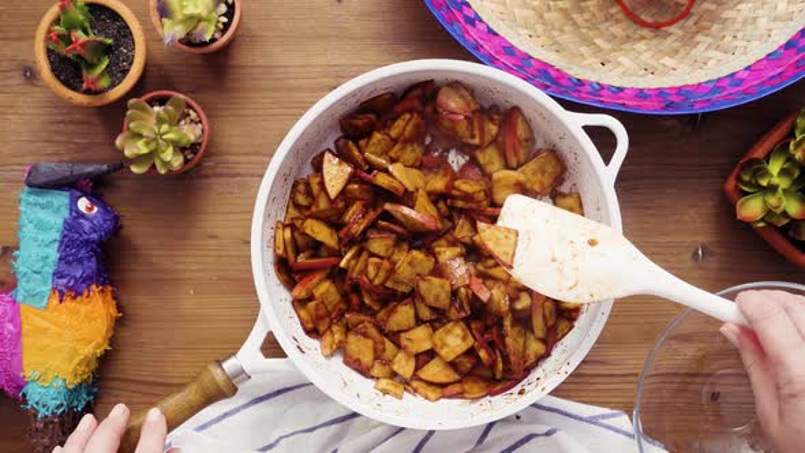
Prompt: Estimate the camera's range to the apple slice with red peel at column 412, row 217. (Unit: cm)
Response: Close to 84.3 centimetres.

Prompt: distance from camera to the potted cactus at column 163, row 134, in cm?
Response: About 84.2 centimetres from the camera.

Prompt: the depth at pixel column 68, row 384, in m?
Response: I'd estimate 0.864 metres.

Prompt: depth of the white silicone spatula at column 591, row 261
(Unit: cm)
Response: The depth is 80.3 centimetres.

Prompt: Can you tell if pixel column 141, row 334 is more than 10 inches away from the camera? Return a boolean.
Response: true

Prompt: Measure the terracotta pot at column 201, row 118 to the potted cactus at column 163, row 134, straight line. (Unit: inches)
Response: ~1.8 inches

